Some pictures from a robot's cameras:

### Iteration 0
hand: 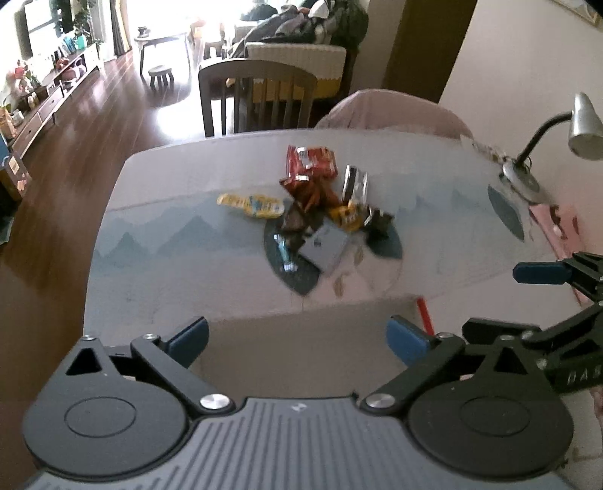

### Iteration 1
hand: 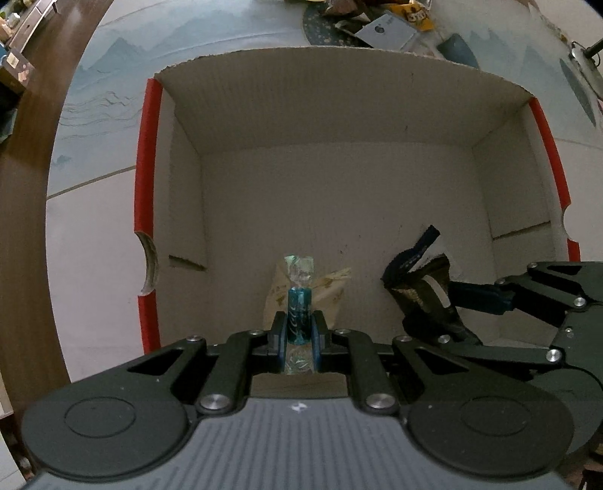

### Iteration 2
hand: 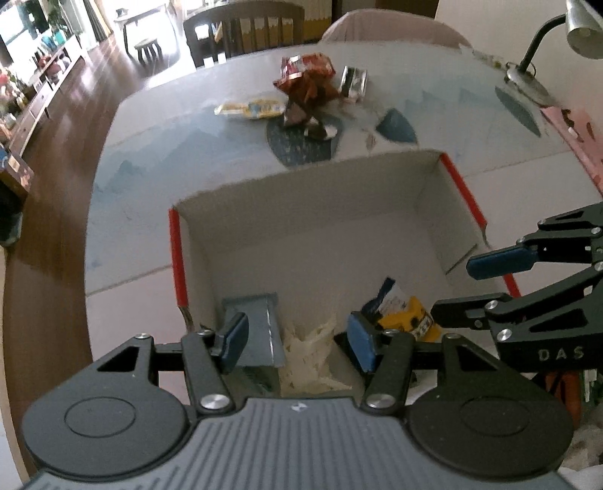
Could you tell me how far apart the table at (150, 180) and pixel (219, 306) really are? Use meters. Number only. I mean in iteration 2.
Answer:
0.236
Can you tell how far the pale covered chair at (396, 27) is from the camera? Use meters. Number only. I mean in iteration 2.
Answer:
0.660
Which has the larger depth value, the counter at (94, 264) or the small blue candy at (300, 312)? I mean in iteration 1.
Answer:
counter
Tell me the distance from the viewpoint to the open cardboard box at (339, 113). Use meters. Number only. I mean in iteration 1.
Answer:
0.190
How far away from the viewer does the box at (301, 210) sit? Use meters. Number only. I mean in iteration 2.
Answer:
0.296
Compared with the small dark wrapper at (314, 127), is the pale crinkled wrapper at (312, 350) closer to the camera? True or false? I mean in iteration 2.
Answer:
True
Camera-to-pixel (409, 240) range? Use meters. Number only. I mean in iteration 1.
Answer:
0.228
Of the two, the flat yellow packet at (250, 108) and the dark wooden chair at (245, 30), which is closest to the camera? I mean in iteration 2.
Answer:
flat yellow packet
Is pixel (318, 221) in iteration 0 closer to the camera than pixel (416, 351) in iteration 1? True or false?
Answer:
False
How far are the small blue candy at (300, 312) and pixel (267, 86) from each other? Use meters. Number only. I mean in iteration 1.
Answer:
0.134
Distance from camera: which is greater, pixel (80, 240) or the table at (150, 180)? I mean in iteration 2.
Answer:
pixel (80, 240)
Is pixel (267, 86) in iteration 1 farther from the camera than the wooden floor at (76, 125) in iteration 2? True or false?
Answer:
False
